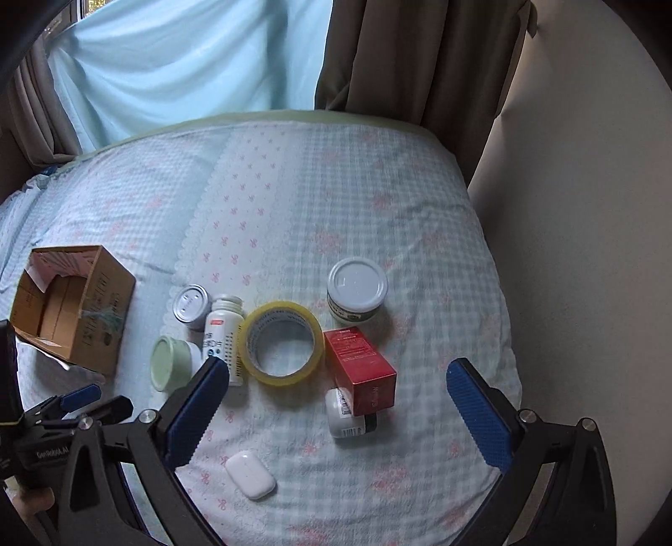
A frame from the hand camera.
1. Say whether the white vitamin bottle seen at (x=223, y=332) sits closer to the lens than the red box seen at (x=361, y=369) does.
no
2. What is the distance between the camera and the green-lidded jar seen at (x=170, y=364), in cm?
The depth is 23 centimeters.
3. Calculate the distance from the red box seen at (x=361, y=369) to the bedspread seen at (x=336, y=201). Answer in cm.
It comes to 28 centimeters.
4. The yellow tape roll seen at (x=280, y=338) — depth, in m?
0.30 meters, roughly.
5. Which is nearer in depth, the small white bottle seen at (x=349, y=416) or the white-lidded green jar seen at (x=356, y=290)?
The small white bottle is closest.
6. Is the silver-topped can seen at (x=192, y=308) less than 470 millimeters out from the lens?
yes
